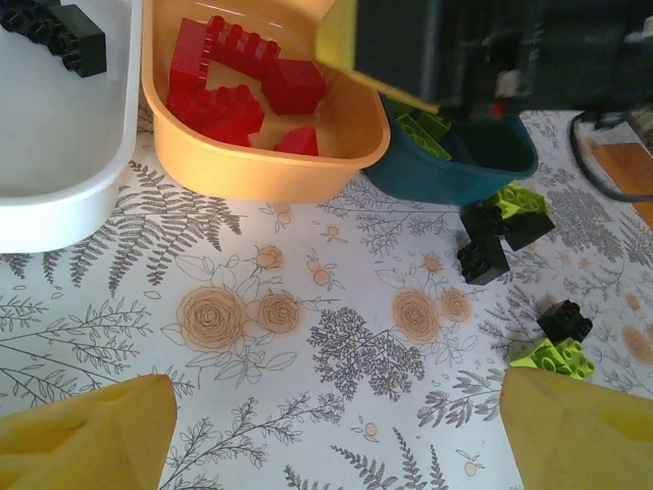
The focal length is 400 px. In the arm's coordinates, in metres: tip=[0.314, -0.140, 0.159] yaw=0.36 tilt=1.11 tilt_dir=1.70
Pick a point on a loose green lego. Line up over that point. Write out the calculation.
Loose green lego: at (520, 199)
Spot straight below the gripper: (224, 462)
Gap right in the image ~ 0.257 m
Gap up in the image ~ 0.241 m
Image right, in the arm's axes = (cos(yaw), sin(yaw)) = (cos(0.36), sin(0.36)) = (0.936, 0.352)
Image up, in the arm's axes = (-sin(yaw), cos(yaw)) = (-0.352, 0.936)
Move = gap right * image right + gap up * image up = 0.257 * (0.936, 0.352) + 0.241 * (-0.352, 0.936) = (0.156, 0.316) m
New position = tip + move = (0.314, -0.140) + (0.156, 0.316) = (0.470, 0.176) m
Length of the move = sqrt(0.156**2 + 0.316**2) = 0.352 m
Lined up before the move (within 0.02 m)? 0.352 >= 0.02, so no
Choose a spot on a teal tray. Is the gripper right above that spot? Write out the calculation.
Teal tray: at (449, 174)
Spot straight below the gripper: (224, 462)
Gap right in the image ~ 0.133 m
Gap up in the image ~ 0.196 m
Image right, in the arm's axes = (cos(yaw), sin(yaw)) = (cos(0.36), sin(0.36)) = (0.936, 0.352)
Image up, in the arm's axes = (-sin(yaw), cos(yaw)) = (-0.352, 0.936)
Move = gap right * image right + gap up * image up = 0.133 * (0.936, 0.352) + 0.196 * (-0.352, 0.936) = (0.055, 0.230) m
New position = tip + move = (0.314, -0.140) + (0.055, 0.230) = (0.369, 0.090) m
Length of the move = sqrt(0.055**2 + 0.230**2) = 0.236 m
Lined up (within 0.02 m)? 0.236 >= 0.02, so no
